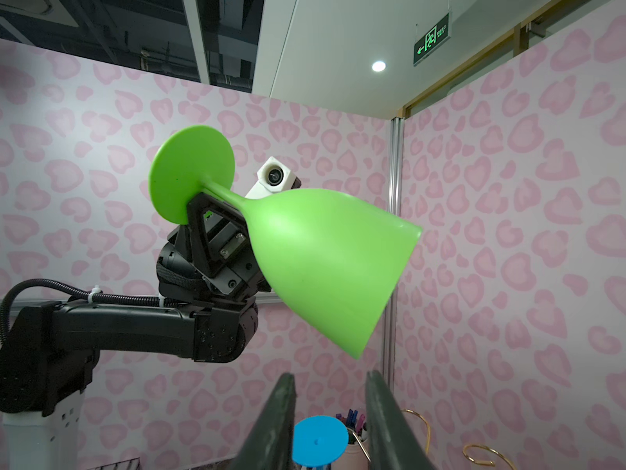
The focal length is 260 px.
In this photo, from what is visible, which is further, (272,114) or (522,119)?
(272,114)

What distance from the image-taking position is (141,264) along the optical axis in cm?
70.5

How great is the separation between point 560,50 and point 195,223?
683 millimetres

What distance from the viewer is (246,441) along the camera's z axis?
6.4cm

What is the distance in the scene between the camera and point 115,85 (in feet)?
2.244

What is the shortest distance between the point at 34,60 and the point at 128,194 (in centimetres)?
32.2

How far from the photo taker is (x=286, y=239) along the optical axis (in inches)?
5.58

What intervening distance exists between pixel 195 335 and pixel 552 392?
1.979ft

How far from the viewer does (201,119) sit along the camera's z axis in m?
0.743

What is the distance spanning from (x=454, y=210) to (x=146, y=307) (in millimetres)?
690

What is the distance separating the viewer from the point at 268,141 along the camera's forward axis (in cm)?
79.4

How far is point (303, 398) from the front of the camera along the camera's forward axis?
83.5cm

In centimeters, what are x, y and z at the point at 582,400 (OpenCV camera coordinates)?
(44.4, 25.5, 40.2)

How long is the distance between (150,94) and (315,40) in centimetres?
186.2

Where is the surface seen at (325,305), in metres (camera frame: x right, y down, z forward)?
(0.007, 0.031, 0.126)

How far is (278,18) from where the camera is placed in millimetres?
1973

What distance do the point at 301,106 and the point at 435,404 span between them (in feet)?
2.945

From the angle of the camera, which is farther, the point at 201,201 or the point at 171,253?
the point at 171,253

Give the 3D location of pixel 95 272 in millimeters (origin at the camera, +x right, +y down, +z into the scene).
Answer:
(-529, 85, 677)

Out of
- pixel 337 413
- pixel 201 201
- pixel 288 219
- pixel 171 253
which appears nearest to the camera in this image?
pixel 288 219

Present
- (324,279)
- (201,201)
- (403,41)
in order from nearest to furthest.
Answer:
(324,279) → (201,201) → (403,41)

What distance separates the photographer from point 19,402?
1.097 ft
